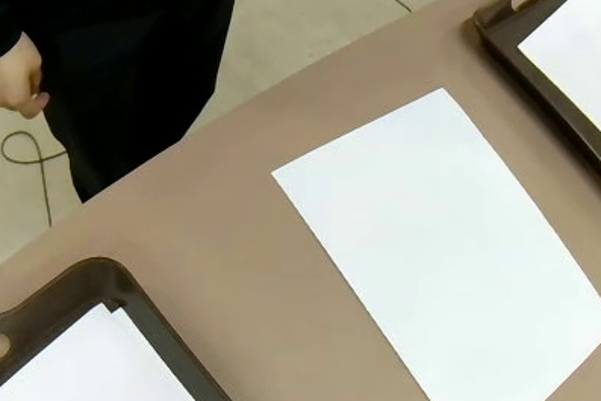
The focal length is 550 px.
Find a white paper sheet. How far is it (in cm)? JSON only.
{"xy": [426, 221], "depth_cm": 47.4}
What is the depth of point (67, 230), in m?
0.394
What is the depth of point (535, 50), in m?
0.571
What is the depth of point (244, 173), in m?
0.445
